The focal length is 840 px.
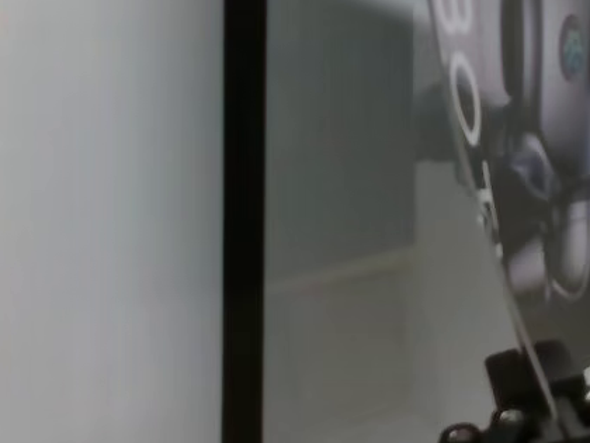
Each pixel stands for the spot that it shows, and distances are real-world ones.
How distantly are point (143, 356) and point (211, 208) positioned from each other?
41 millimetres

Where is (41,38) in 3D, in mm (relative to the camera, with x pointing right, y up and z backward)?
(-54, 39, -184)

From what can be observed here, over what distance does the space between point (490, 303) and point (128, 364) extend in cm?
16.5

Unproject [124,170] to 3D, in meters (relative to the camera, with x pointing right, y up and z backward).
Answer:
(-0.040, 0.012, -0.202)

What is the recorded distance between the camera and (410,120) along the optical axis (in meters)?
0.28

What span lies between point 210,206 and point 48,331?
0.170ft

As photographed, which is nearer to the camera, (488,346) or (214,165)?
(214,165)

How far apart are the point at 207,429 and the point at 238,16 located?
0.360 feet

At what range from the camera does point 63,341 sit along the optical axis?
0.643 feet

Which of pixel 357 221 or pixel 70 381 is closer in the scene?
pixel 70 381

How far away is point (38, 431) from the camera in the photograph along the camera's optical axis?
0.636ft

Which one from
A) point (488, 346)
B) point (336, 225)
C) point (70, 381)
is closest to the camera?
point (70, 381)

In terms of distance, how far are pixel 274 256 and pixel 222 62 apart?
0.06 m

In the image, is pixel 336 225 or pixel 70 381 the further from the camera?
pixel 336 225

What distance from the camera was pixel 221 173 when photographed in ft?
0.73

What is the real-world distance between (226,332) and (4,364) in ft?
0.20

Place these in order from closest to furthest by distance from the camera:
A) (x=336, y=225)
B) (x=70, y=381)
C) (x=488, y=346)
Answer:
(x=70, y=381), (x=336, y=225), (x=488, y=346)

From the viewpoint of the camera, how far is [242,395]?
9.28 inches

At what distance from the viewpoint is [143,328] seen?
21.0 cm

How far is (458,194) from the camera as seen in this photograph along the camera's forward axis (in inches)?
11.99

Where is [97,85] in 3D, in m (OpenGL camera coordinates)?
(-0.045, 0.031, -0.195)

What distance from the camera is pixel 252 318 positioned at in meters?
0.23

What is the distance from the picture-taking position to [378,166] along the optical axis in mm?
270
